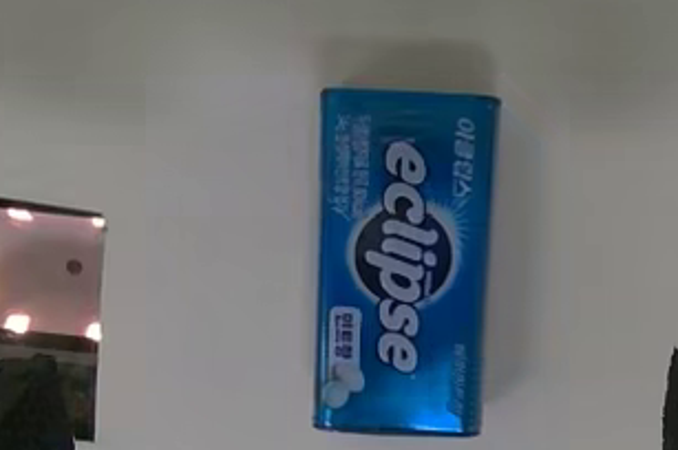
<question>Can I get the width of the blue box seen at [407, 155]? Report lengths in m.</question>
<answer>0.036 m wide.</answer>
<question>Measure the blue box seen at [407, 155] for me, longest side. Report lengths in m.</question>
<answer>It measures roughly 0.075 m.</answer>
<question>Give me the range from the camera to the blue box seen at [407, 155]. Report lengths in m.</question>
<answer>0.187 m.</answer>
